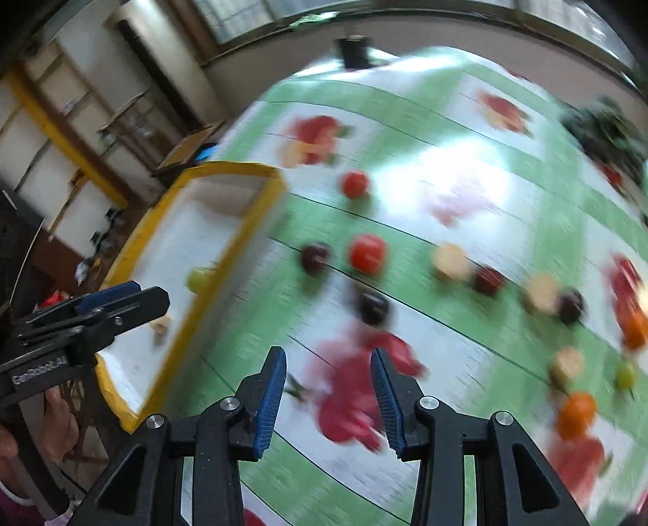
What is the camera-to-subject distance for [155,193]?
5.638 ft

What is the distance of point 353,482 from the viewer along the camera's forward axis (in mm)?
127

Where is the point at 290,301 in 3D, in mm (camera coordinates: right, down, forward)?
(-29, 33, 216)

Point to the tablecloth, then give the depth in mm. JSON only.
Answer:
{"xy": [406, 188], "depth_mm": 242}

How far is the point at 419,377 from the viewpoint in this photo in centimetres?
15.5

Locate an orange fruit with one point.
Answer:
(577, 415)

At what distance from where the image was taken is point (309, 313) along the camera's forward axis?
20.5cm

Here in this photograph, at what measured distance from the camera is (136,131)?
1156 millimetres

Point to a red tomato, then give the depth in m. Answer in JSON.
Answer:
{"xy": [367, 253], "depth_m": 0.190}

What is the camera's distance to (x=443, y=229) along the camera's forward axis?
8.14 inches

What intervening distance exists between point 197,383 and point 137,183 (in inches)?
81.39

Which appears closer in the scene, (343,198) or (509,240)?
(509,240)

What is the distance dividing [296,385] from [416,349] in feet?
0.303

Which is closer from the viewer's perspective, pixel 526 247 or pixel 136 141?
pixel 526 247

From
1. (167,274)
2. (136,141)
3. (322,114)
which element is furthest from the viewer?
(136,141)

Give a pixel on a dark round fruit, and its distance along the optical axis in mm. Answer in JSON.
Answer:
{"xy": [316, 257], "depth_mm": 209}

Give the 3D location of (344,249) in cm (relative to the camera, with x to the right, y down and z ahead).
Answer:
(1.8, -1.2, 22.7)

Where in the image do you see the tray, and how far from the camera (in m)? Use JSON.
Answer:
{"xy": [238, 238], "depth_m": 0.209}

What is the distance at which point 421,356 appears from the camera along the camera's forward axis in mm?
162

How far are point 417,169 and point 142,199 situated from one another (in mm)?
1920

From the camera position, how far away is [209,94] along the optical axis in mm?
1438

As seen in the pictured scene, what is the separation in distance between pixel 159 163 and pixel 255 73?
0.856 m

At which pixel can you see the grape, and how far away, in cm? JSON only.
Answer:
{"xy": [197, 278], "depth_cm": 23.0}
